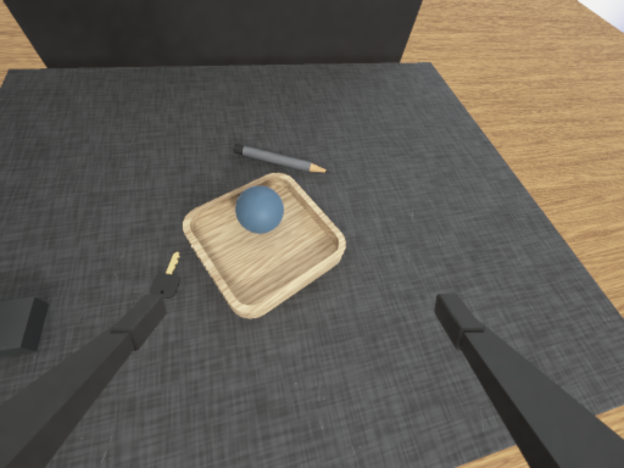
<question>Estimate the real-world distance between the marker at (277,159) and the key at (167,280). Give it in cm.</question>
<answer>21.5 cm</answer>
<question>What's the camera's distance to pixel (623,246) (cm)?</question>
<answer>168.7 cm</answer>
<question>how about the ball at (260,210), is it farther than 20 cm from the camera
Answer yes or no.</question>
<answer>yes</answer>
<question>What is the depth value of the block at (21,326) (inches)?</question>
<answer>10.4 in</answer>
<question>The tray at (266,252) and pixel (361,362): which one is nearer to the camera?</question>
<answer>pixel (361,362)</answer>
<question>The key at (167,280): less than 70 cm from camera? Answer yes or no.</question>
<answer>yes</answer>
